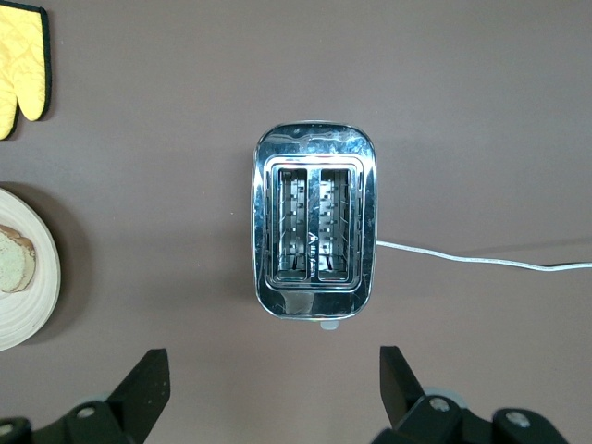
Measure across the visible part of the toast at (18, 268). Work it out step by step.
Real span: about 10.5 cm
Edge pixels: (18, 232), (18, 291)
Span in pixels = 291 - 232 = 59 px
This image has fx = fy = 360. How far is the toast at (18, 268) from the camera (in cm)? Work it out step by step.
Distance from the camera = focal length * real span / span in pixels = 360 * 10.5 / 59 = 64.1 cm
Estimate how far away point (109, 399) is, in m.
0.12
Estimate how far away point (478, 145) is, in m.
0.60
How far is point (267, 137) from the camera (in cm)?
43.7
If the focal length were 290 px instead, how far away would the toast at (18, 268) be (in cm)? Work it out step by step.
Distance from the camera = focal length * real span / span in pixels = 290 * 10.5 / 59 = 51.6 cm
